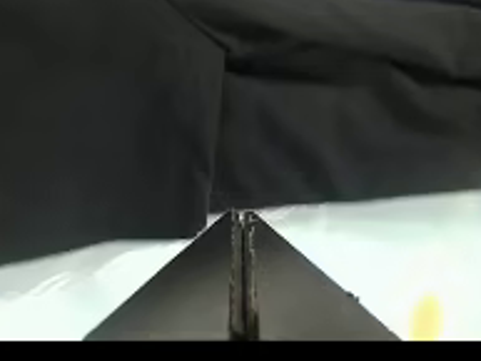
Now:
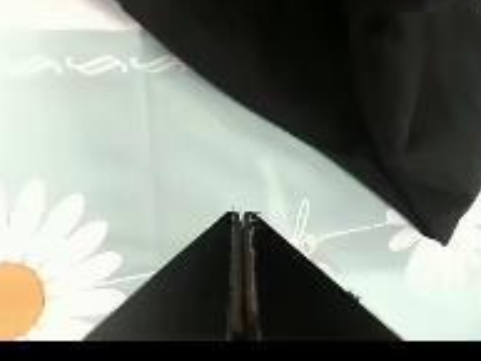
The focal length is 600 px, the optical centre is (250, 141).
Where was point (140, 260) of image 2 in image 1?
out of view
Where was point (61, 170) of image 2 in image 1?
out of view
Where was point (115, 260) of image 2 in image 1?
out of view
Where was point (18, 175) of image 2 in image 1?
out of view
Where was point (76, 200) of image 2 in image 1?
out of view
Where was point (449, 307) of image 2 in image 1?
out of view
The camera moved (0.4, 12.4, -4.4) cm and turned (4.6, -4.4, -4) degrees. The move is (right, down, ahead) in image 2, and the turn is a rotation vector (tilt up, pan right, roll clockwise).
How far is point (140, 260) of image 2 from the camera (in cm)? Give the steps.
Same point in image 1: out of view, so can't triangulate
Estimated depth ≈ 32.2 cm
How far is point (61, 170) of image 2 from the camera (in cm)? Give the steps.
Same point in image 1: out of view, so can't triangulate
Estimated depth ≈ 30.1 cm
